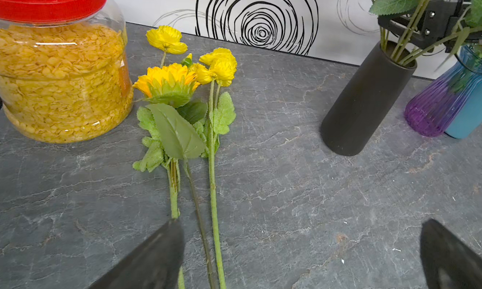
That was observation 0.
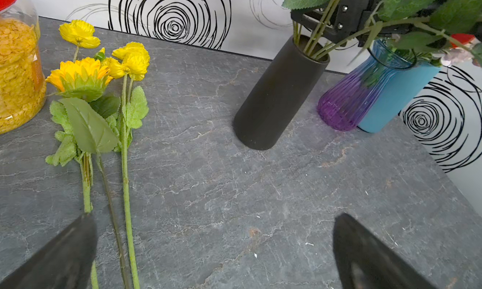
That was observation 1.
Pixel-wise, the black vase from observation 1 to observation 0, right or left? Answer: right
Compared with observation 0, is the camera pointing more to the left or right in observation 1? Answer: right
